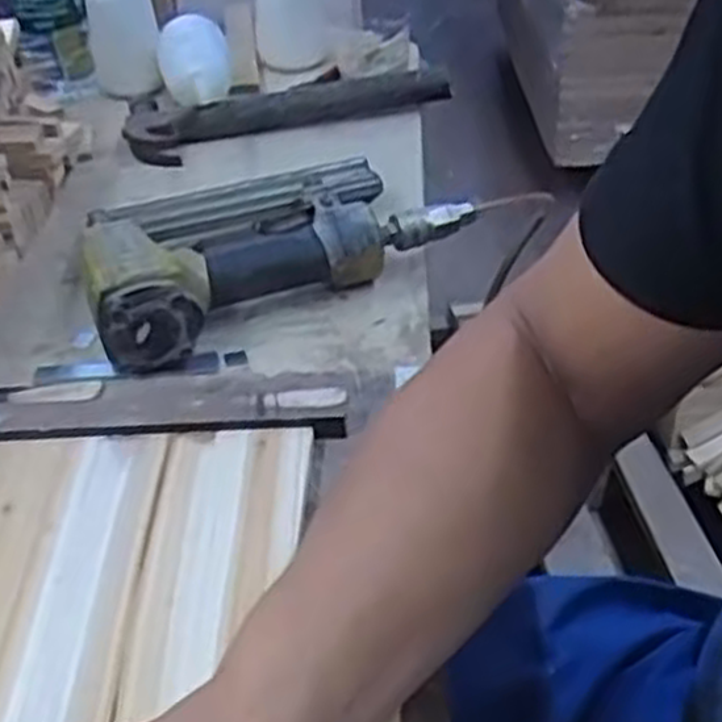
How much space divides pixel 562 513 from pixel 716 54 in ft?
0.595

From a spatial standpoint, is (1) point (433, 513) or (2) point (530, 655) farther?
(2) point (530, 655)

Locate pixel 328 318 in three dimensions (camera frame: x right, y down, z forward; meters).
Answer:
(-0.022, -0.026, 0.678)

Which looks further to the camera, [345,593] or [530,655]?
[530,655]

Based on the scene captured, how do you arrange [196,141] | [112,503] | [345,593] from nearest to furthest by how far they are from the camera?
[345,593] → [112,503] → [196,141]

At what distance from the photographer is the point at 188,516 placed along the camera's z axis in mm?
505

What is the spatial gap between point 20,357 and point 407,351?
249 millimetres

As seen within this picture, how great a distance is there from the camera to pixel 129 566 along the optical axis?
0.479m

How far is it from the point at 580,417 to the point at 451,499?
0.084 metres

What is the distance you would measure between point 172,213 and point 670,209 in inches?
17.08

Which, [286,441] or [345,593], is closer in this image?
[345,593]

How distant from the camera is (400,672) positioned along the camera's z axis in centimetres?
35.5

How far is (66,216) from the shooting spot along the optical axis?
791 millimetres

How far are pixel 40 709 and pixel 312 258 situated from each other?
34.5cm

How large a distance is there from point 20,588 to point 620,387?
0.961 ft

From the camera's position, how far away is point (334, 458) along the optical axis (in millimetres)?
552

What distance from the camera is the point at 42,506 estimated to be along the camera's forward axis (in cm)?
51.7

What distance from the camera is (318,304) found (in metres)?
0.689

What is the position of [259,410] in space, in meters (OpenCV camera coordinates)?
(-0.056, 0.028, 0.560)

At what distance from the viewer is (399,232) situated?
0.704 meters

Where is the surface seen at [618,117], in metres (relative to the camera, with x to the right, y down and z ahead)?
(0.530, -0.492, 2.194)

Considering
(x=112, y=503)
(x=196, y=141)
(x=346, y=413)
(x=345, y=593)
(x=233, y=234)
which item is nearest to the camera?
(x=345, y=593)

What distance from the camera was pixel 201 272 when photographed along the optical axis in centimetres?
64.9
